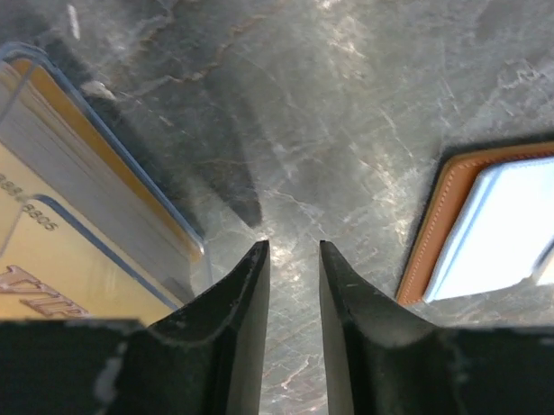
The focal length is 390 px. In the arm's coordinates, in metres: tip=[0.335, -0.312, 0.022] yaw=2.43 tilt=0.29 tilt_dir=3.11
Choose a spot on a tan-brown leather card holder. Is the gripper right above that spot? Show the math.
Tan-brown leather card holder: pixel (466, 165)
Where the gripper would land: (287, 228)
Offset right in the picture ≈ 0.068 m
Offset up in the picture ≈ 0.025 m
Picture right, in the arm's axes = (cos(yaw), sin(yaw)) = (cos(2.43), sin(2.43)) = (-0.757, 0.653)
Picture up, in the arm's axes = (-sin(yaw), cos(yaw)) = (-0.653, -0.757)
Move = offset right · picture right + offset up · picture up = 0.068 · (-0.757, 0.653) + 0.025 · (-0.653, -0.757) = (-0.068, 0.025) m
Target = tip + move = (0.335, -0.312) + (-0.068, 0.025) = (0.267, -0.287) m
Distance to move = √((-0.068)² + 0.025²) = 0.072 m
Lined up (within 0.02 m)? 0.072 ≥ 0.02, so no
